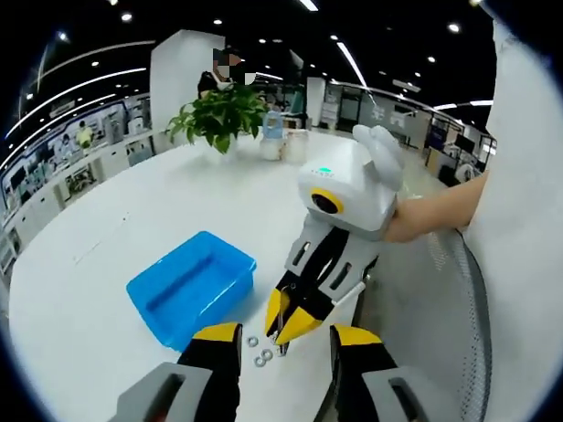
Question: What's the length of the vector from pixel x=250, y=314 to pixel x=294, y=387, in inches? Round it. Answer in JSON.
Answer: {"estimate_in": 5}

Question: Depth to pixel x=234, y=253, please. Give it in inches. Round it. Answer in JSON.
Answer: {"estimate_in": 11}

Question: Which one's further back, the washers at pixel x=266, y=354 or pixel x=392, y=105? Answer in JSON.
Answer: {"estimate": "pixel x=392, y=105"}

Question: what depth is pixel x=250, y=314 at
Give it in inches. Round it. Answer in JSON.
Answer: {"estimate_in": 9}

